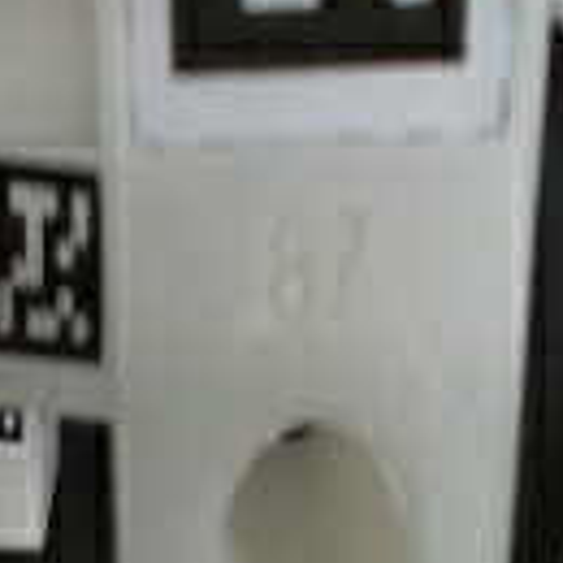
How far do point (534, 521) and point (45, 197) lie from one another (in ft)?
0.621

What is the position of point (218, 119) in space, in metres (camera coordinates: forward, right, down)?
(0.055, -0.005, -0.007)

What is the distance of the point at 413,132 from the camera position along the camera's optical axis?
0.056 metres

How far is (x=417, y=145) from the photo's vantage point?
5.7 cm

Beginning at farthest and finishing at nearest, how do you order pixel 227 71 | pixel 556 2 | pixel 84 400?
pixel 556 2
pixel 84 400
pixel 227 71

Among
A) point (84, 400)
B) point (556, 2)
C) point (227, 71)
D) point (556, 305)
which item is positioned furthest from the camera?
point (556, 305)

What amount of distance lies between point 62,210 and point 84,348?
15 millimetres

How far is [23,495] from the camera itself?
0.657 ft

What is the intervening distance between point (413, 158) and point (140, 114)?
0.88 inches

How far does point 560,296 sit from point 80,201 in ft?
0.551

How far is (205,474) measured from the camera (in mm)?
60

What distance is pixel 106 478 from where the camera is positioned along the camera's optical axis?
0.230m

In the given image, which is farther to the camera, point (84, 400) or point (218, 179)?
point (84, 400)

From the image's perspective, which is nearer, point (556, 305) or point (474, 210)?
point (474, 210)

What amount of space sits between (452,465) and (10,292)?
8.7 cm

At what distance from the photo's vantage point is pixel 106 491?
0.231 m

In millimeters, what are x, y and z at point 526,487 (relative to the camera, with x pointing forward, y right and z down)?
(241, 84, 40)

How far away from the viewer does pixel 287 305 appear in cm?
5.8

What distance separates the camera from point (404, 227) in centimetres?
5.8

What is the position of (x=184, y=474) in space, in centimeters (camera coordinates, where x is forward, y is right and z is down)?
(6.0, -0.9, 1.0)

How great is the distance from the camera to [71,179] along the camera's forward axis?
0.384 feet

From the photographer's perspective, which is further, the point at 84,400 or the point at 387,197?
the point at 84,400
